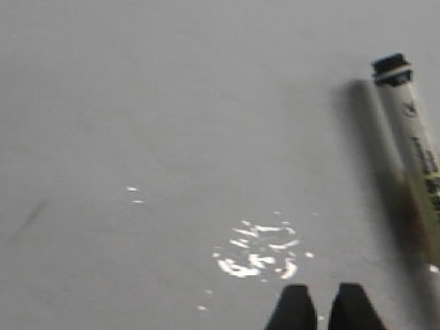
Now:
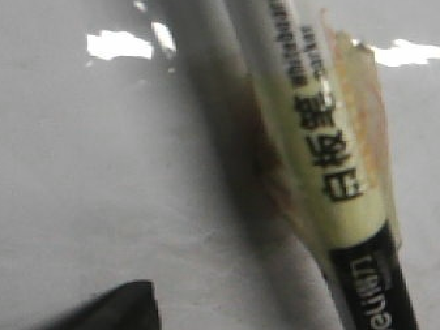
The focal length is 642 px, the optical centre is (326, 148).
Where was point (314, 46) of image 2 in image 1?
[432, 159]
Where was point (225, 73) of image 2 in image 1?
[392, 180]
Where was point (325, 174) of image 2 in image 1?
[439, 213]
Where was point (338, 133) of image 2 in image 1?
out of view
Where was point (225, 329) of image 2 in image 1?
[393, 309]
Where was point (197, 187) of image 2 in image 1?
[379, 232]
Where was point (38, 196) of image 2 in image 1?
[317, 227]
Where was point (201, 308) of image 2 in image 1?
[381, 295]
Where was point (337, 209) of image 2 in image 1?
out of view
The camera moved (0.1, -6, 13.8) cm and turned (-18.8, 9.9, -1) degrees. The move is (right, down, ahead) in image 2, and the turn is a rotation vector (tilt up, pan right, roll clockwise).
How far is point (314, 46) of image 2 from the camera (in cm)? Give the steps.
Same point in image 1: (432, 159)
Lens distortion: small
With the camera's turn undone = (432, 159) rotated by (18.8, -9.9, 1) degrees = (323, -57)
Shift in y = -57 − 46 = -103 px
Pixels from centre = -57 − 148 = -205 px
Depth = (focal length × move down − pixels from centre × move ahead) / shift = (642 × (-6) − (-205) × 13.8) / (-103) = (-3852 − (-2829)) / (-103) = -1023 / (-103) = 9.9 cm
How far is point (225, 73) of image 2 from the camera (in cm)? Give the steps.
Same point in image 1: (392, 180)
Lens distortion: small
With the camera's turn undone = (392, 180) rotated by (18.8, -9.9, 1) degrees = (281, -36)
Shift in y = -36 − 73 = -109 px
Pixels from centre = -36 − 148 = -184 px
Depth = (focal length × move down − pixels from centre × move ahead) / shift = (642 × (-6) − (-184) × 13.8) / (-109) = (-3852 − (-2539.2)) / (-109) = -1312.8 / (-109) = 12.0 cm
